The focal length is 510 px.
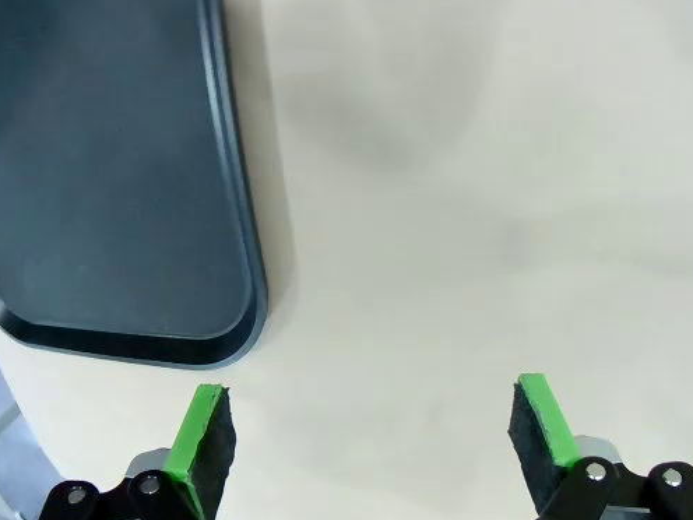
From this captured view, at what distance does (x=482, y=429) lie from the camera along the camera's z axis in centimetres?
27.4

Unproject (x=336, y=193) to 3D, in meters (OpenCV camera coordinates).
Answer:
(-0.005, -0.031, 0.234)

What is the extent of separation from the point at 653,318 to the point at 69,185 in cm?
33.0

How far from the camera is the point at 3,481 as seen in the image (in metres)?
2.513

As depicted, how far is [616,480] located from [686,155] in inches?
6.50

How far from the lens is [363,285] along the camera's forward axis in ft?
0.824

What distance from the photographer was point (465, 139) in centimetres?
20.9

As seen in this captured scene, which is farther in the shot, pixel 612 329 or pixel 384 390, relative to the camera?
pixel 384 390

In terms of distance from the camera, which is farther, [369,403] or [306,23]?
[369,403]

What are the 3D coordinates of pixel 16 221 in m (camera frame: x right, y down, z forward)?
(-0.226, -0.025, 0.294)

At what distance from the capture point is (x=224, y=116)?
0.216 metres

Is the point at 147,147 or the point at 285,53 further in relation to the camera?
the point at 147,147

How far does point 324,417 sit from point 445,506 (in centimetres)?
10.7

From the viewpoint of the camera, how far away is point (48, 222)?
28.5cm

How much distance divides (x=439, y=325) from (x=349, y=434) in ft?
0.322

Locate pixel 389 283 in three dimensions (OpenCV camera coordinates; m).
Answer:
(0.021, 0.011, 0.247)

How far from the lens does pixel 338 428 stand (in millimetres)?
297

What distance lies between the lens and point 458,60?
0.642ft

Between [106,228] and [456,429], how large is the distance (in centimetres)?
23.4

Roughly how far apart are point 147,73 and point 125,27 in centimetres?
2.8

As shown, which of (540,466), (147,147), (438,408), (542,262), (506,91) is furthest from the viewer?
(438,408)

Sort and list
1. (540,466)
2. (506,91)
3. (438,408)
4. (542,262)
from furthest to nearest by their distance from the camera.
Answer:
1. (438,408)
2. (542,262)
3. (506,91)
4. (540,466)

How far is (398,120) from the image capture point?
213 millimetres
